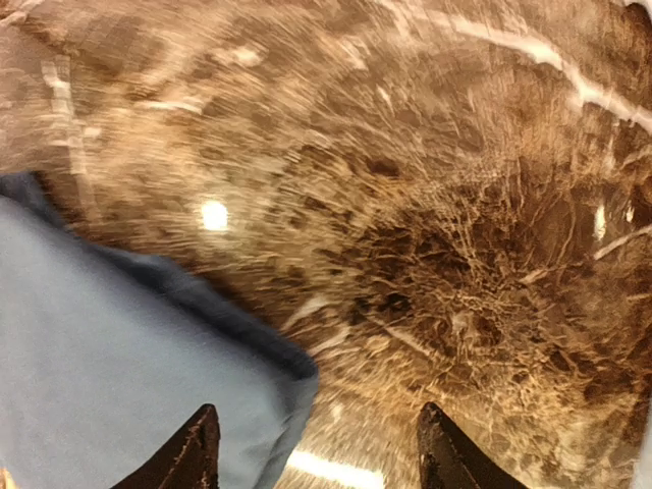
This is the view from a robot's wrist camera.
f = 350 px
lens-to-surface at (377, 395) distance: 14 centimetres.
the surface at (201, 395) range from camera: 13 centimetres.
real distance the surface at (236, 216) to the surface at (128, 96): 11 centimetres.
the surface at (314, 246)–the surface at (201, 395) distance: 8 centimetres.
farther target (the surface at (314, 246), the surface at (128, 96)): The surface at (128, 96).
